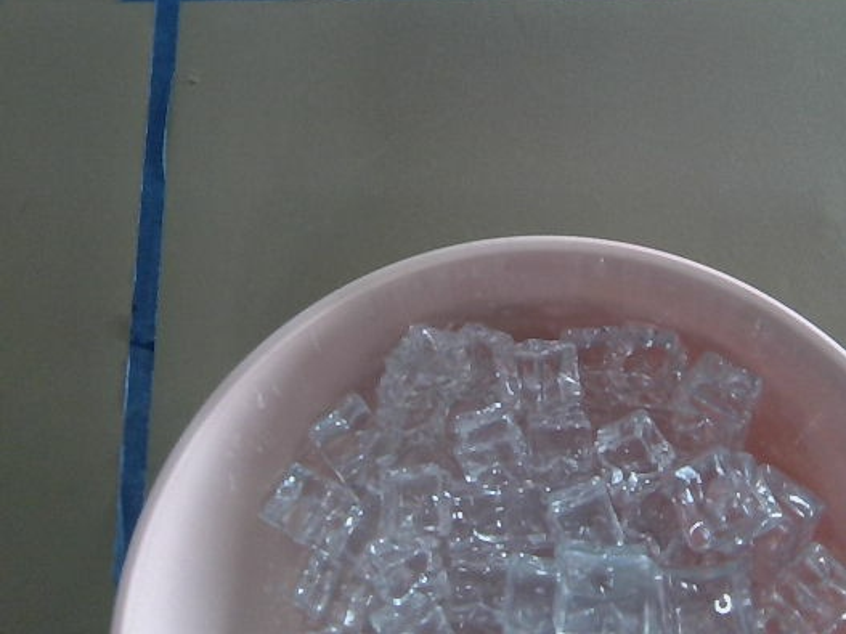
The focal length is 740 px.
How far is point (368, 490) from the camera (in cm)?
22.8
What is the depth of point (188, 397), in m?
0.279
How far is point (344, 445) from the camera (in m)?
0.228
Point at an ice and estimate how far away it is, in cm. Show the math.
Position in the image: (525, 610)
Opposite edges: (505, 593), (555, 596)
Apparent size = sqrt((555 - 505)^2 + (596 - 593)^2) = 50 px
Physical size: about 1.5 cm
Distance = focal length * physical size / apparent size = 740 * 1.5 / 50 = 22.2 cm
